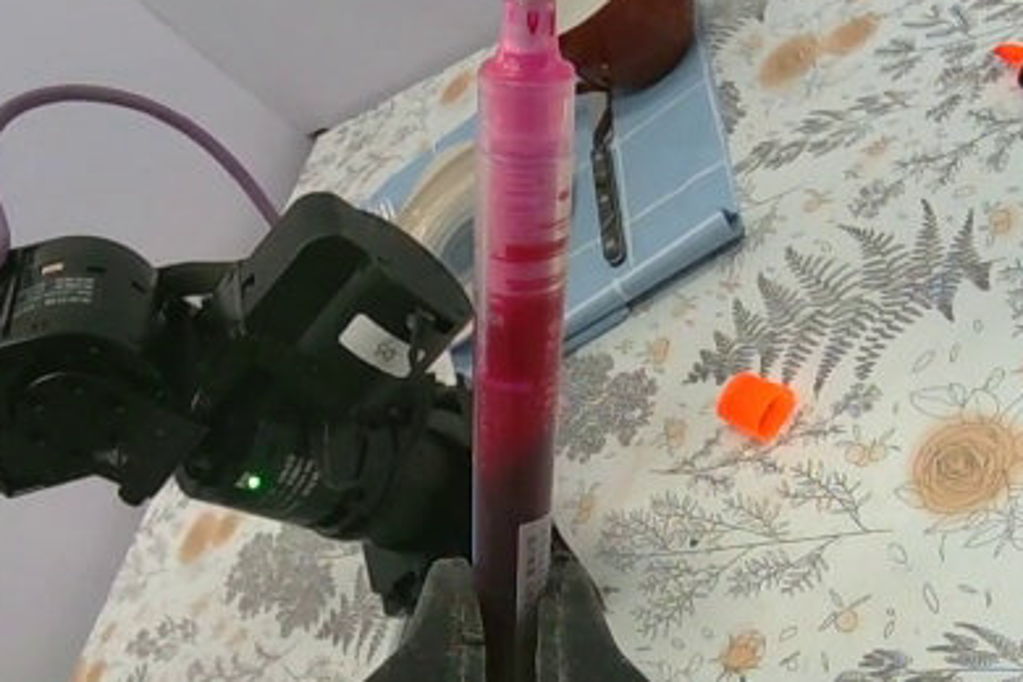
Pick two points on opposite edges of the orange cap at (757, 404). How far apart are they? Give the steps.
True size ~ 3.4 cm
Edge pixels: (725, 389), (789, 420)
Size in the image = sqrt((789 - 725)**2 + (420 - 389)**2) = 71 px
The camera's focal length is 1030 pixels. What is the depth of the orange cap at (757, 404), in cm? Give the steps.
Distance from the camera = focal length * true size / size in the image = 1030 * 3.4 / 71 = 49.3 cm
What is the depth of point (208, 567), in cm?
79.0
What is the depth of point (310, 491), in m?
0.386
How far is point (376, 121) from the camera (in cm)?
100.7
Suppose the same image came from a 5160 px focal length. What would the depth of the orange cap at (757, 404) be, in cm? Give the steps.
Distance from the camera = focal length * true size / size in the image = 5160 * 3.4 / 71 = 247.1 cm
